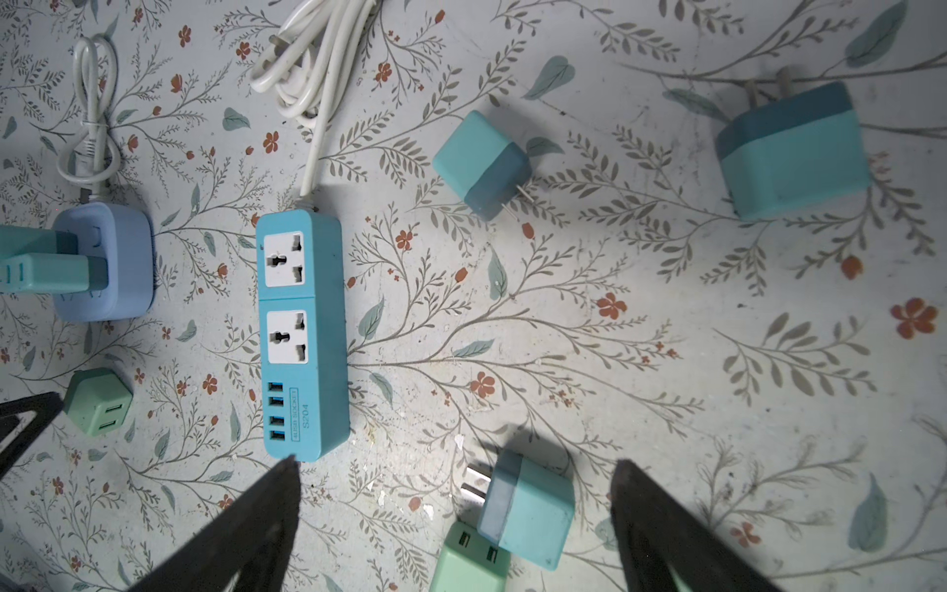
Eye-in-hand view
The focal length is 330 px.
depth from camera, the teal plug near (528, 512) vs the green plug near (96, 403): closer
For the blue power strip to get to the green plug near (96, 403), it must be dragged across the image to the left.
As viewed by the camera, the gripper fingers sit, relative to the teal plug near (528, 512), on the left.
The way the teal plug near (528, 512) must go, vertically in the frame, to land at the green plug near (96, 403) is up.
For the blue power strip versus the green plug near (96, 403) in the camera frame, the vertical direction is up.
